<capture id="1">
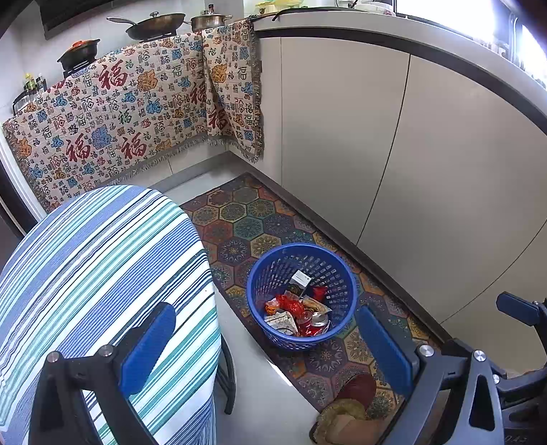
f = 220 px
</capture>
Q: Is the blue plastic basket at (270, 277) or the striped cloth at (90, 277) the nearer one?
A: It looks like the striped cloth is nearer.
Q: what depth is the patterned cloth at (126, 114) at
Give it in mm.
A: About 668 mm from the camera.
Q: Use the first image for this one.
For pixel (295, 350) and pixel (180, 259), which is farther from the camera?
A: Pixel (295, 350) is further away.
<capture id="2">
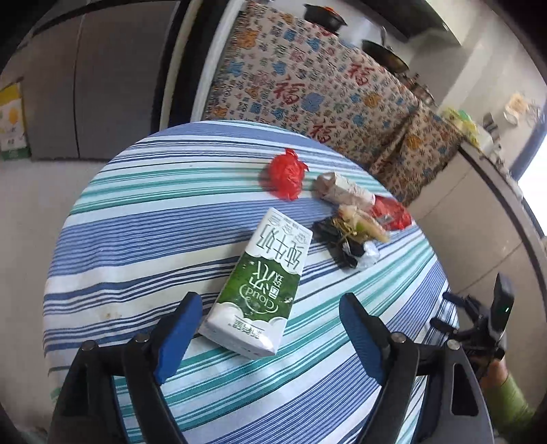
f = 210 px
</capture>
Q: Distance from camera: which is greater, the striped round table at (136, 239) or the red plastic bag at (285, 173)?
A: I'd go with the red plastic bag.
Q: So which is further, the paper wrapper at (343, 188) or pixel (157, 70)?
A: Looks like pixel (157, 70).
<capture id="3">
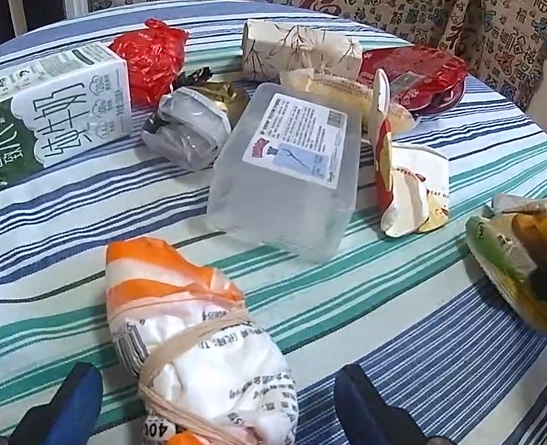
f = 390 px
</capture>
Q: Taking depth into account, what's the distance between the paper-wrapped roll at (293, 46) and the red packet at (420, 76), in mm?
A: roughly 89 mm
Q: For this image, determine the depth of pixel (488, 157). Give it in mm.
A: That's 261 mm.
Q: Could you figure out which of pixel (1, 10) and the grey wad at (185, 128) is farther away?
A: The more distant is pixel (1, 10).
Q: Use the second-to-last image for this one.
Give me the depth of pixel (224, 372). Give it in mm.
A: Maybe 123 mm.
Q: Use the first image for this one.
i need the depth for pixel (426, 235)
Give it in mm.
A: Roughly 451 mm.
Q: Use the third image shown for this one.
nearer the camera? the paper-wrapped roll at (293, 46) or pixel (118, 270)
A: The closer one is pixel (118, 270).
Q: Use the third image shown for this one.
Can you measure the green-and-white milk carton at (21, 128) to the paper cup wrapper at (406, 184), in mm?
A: Somewhere around 193 mm.
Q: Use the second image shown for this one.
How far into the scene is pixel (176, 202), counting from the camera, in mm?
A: The camera is 204 mm from pixel (176, 202).
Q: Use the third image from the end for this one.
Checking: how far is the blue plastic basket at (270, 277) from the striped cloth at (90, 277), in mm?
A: It's about 408 mm.
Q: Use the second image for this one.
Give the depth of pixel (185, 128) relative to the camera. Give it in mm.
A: About 298 mm from the camera.
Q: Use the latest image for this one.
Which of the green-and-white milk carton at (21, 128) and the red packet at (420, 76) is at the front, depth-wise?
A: The green-and-white milk carton, it seems.
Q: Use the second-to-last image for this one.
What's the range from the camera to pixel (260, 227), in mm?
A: It's about 172 mm away.
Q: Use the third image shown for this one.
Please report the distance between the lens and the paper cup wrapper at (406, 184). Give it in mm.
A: It's about 198 mm away.
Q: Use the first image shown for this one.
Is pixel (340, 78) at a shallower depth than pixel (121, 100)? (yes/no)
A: yes
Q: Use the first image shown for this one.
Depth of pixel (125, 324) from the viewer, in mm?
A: I'd say 192 mm.
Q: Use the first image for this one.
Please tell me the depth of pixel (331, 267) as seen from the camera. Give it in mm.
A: Roughly 516 mm.
